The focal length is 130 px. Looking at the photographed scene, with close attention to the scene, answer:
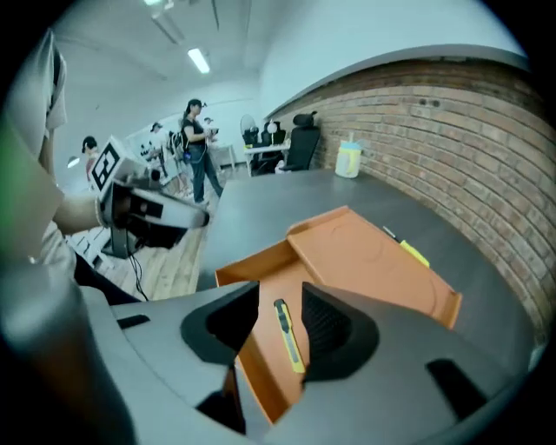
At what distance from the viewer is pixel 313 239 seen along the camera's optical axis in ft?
0.626

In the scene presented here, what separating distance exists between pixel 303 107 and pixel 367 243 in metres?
1.902

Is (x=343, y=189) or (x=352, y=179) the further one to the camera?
(x=352, y=179)

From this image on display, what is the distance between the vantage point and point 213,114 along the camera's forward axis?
9.847ft

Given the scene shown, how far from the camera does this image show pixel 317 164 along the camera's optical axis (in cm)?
144.1

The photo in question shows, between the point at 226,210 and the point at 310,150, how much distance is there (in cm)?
109.4

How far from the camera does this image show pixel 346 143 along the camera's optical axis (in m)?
0.525

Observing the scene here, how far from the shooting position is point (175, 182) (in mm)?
2641

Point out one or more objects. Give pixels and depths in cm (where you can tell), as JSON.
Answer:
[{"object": "box", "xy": [261, 265], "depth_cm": 20.8}, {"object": "knife", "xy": [287, 336]}]

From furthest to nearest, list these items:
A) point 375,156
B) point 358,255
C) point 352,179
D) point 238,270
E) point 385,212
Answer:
point 375,156 > point 352,179 > point 385,212 > point 238,270 > point 358,255

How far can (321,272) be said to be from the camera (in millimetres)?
148

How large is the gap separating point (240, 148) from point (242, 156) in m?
0.262

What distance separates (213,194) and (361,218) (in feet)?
8.745

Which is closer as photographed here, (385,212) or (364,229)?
(364,229)

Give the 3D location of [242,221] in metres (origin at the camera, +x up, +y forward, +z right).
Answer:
(-0.002, 0.359, -0.101)

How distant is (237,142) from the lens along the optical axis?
3.632 metres

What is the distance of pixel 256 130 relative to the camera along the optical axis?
2580mm

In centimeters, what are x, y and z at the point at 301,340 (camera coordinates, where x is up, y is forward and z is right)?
(-15.3, 13.2, 2.8)
